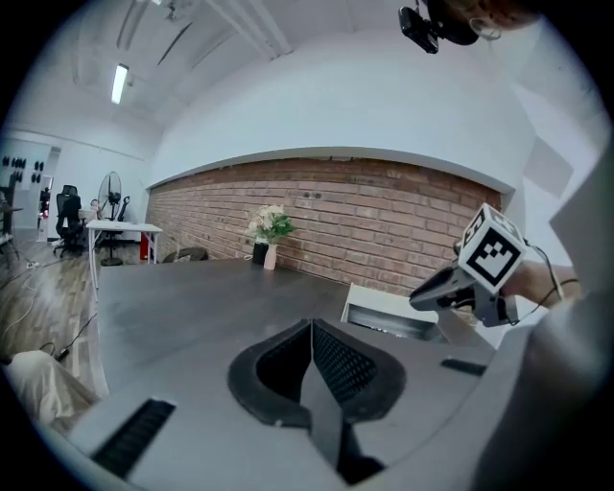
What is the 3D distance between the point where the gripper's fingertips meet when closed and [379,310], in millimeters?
284

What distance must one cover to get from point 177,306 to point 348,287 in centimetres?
67.6

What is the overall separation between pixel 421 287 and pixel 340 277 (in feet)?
1.771

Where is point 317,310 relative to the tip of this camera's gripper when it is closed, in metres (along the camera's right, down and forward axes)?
(0.018, 0.142, 0.306)

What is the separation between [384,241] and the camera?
67.6 cm

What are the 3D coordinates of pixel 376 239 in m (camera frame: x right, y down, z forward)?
(0.344, -0.033, 0.691)

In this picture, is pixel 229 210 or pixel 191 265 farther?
pixel 229 210

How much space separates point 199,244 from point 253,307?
4.308 ft

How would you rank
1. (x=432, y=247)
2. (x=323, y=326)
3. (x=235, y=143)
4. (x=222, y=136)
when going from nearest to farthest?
(x=323, y=326) → (x=432, y=247) → (x=235, y=143) → (x=222, y=136)

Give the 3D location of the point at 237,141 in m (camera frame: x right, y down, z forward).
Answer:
(-0.535, -0.791, 0.893)

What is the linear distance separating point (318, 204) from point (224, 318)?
2.310ft

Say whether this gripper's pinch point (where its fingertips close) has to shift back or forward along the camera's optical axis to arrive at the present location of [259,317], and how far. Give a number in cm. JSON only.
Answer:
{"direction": "forward", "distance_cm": 20.9}

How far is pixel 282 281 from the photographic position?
609 mm

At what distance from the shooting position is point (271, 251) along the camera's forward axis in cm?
73.8

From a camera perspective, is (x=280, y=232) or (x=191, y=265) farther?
(x=280, y=232)

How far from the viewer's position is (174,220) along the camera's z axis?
154.6 centimetres

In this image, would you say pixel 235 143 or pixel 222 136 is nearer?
pixel 235 143

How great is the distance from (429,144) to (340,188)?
502 millimetres

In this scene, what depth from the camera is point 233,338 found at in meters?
0.231

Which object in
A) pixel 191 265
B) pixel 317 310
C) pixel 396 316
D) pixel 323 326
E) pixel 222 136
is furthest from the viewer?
pixel 222 136

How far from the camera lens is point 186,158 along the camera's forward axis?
1.241 m

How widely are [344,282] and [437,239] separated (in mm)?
527

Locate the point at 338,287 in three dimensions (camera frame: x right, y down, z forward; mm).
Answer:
(143, 199, 673)

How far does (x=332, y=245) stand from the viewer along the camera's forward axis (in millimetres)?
774

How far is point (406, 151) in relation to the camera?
0.511m

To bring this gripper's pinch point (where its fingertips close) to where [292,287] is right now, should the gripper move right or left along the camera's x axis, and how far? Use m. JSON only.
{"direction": "left", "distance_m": 0.073}

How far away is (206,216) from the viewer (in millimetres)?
1209
